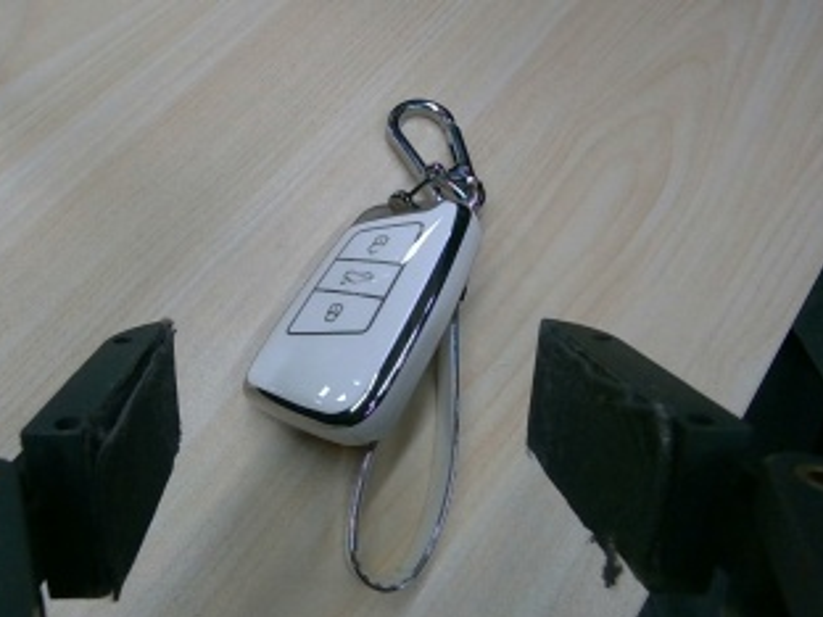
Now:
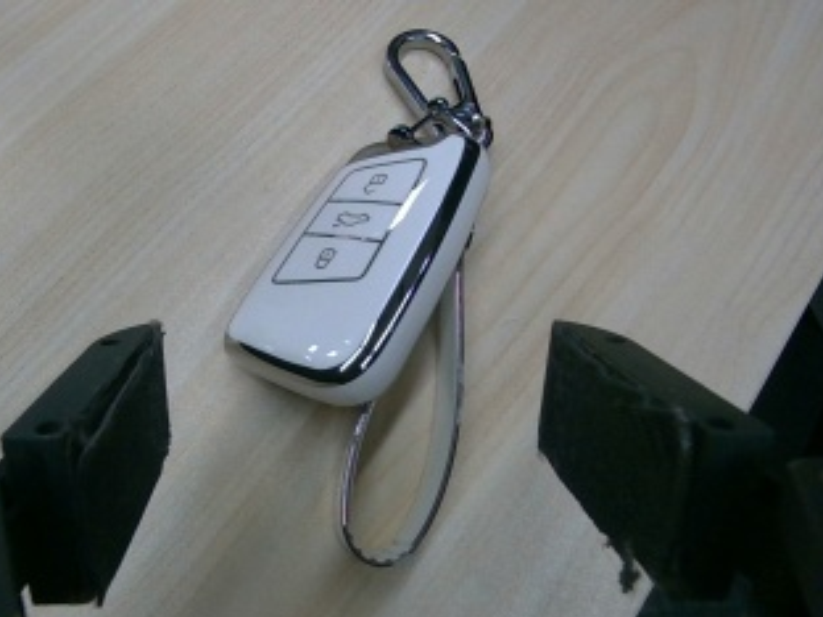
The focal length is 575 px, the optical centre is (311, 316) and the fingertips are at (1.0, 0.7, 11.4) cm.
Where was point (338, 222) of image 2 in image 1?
[345, 280]
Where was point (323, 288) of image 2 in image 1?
[332, 340]
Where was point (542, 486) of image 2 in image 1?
[535, 516]
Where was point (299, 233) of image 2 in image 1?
[310, 288]
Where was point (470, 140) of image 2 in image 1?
[463, 206]
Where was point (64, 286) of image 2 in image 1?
[100, 334]
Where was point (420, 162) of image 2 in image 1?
[418, 225]
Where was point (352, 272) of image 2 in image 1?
[358, 326]
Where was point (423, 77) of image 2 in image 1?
[422, 143]
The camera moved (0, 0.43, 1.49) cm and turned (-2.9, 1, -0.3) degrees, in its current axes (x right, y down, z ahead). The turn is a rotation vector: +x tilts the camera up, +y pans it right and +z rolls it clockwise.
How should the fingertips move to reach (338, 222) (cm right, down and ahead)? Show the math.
Match in image 1: (345, 280)
Lens distortion: small
With the camera's turn undone = (345, 280) rotated by (2.9, -1, 0.3) degrees = (335, 251)
Shift in y = 251 - 222 = 29 px
Pixels from centre = 251 - 316 = -65 px
Depth = (focal length * move down - pixels from centre * move ahead) / shift = (575 * 0.43 - (-65) * 1.49) / 29 = (247.25 - (-96.85)) / 29 = 344.1 / 29 = 11.9 cm
Right of the camera = (x - centre x) * depth / focal length = (338 - 311) * 11.9 / 575 = 0.6 cm
Down from the camera = (y - centre y) * depth / focal length = (222 - 316) * 11.9 / 575 = -1.9 cm
Offset = (right, down, depth) - fingertips = (0.6, -1.9, 11.9) - (1.0, 0.7, 11.4) = (-0.4, -2.6, 0.5) cm
Would the fingertips close on that exact spot? no
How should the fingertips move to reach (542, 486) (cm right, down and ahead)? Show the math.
Match in image 1: (535, 516)
Lens distortion: small
With the camera's turn undone = (535, 516) rotated by (2.9, -1, 0.3) degrees = (519, 484)
Shift in x = 519 - 542 = -23 px
Pixels from centre = 519 - 311 = 208 px
Depth = (focal length * move right - pixels from centre * move ahead) / shift = (575 * 0 - 208 * 1.49) / (-23) = (0 - 309.92) / (-23) = -309.92 / (-23) = 13.5 cm
Right of the camera = (x - centre x) * depth / focal length = (542 - 311) * 13.5 / 575 = 5.4 cm
Down from the camera = (y - centre y) * depth / focal length = (486 - 316) * 13.5 / 575 = 4.0 cm
Offset = (right, down, depth) - fingertips = (5.4, 4.0, 13.5) - (1.0, 0.7, 11.4) = (4.4, 3.3, 2.1) cm
Would the fingertips close on that exact spot? no
